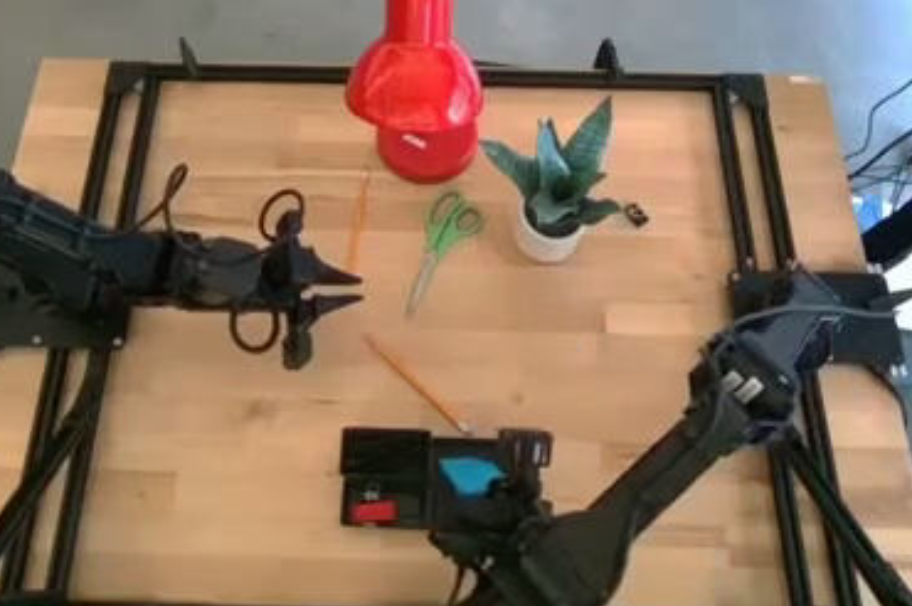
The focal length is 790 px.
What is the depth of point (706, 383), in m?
0.69
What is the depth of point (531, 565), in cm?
61.7
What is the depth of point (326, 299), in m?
0.91
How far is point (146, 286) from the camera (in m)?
0.82
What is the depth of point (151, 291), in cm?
82.5
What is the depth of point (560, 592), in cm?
60.7
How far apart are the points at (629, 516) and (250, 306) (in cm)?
45.6
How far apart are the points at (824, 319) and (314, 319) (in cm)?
57.2
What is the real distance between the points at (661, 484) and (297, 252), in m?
0.43
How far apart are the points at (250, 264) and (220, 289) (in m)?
0.04
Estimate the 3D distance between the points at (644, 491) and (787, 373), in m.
0.20
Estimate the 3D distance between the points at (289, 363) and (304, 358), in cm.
2.7
